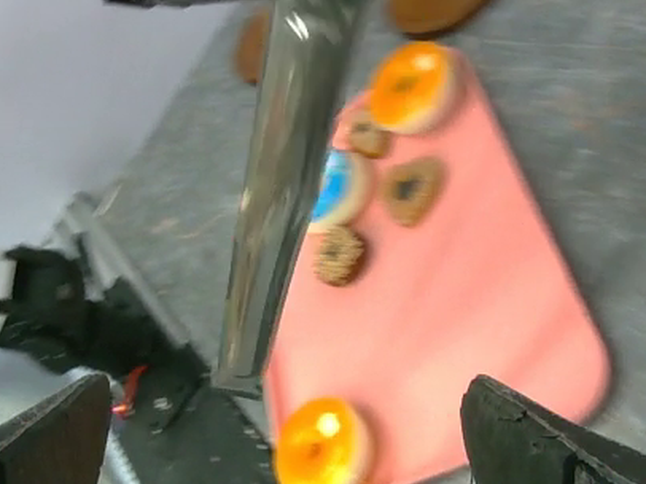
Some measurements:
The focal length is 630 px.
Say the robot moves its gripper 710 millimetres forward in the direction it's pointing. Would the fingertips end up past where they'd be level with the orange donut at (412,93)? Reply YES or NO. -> YES.
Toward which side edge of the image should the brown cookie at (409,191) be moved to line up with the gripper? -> left
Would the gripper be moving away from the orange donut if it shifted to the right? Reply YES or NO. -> NO.
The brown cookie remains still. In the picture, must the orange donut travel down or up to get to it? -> down
